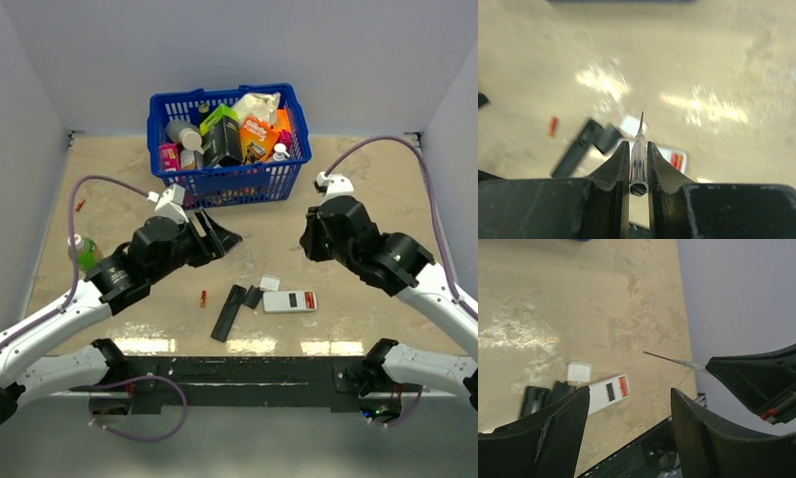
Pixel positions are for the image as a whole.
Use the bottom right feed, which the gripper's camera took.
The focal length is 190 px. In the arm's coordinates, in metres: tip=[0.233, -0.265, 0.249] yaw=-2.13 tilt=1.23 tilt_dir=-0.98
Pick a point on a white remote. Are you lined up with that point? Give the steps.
White remote: at (607, 393)
Where the gripper would land if lowered straight down: (520, 394)
Gap right in the picture ≈ 0.154 m
Gap up in the picture ≈ 0.006 m
Picture right, in the arm's axes = (cos(yaw), sin(yaw)) = (cos(-2.13), sin(-2.13)) = (-0.531, -0.848)
Picture up, in the arm's axes = (-sin(yaw), cos(yaw)) = (0.848, -0.531)
Move = gap right × picture right + gap up × picture up = 0.154 × (-0.531, -0.848) + 0.006 × (0.848, -0.531) = (-0.077, -0.134) m
Goal = tip + move = (0.233, -0.265) + (-0.077, -0.134) = (0.156, -0.399) m
Length of the move = √((-0.077)² + (-0.134)²) = 0.155 m
Lined up (within 0.02 m)? 0.155 ≥ 0.02, so no
